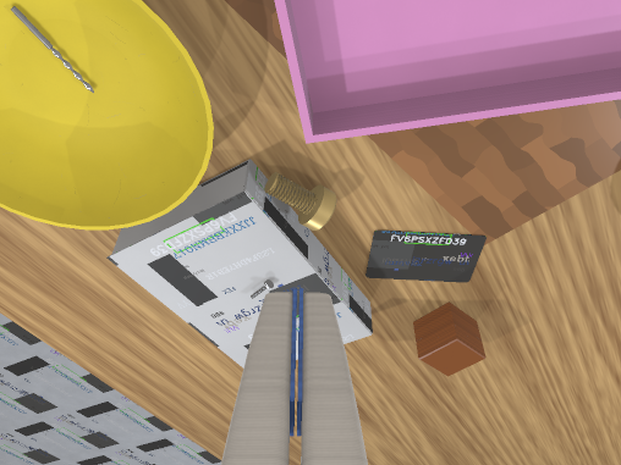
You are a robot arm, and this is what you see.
<question>How far is the book at (x=235, y=261) from the bolt at (x=307, y=203)?</question>
<answer>~2.7in</answer>
<question>I need the actual distance from the cube at (x=449, y=339) to the bowl at (x=103, y=132), not the on-screen one.</question>
<answer>approx 12.0in</answer>
<question>For this image, determine the depth of the bowl at (x=103, y=132).</question>
<answer>Estimated at 13.9in.</answer>
<question>Please determine whether the cube at (x=449, y=339) is closer to the camera than the bolt at (x=307, y=203).</question>
<answer>no</answer>
<question>Distance from camera: which is greater, the card at (x=423, y=255) or the spot at pixel (x=23, y=172)?</question>
<answer>It would be the card at (x=423, y=255).</answer>
<question>Please estimate how far the card at (x=423, y=255) lies from the spot at pixel (x=54, y=164).</question>
<answer>10.8in or so.</answer>
<question>I'm trying to figure out if the book at (x=235, y=261) or the spot at pixel (x=344, y=134) is closer to the camera. Which?</question>
<answer>The closer one is the spot at pixel (x=344, y=134).</answer>
<question>Out of the spot at pixel (x=33, y=4) and the spot at pixel (x=28, y=225), which is closer in?</question>
<answer>the spot at pixel (x=33, y=4)</answer>
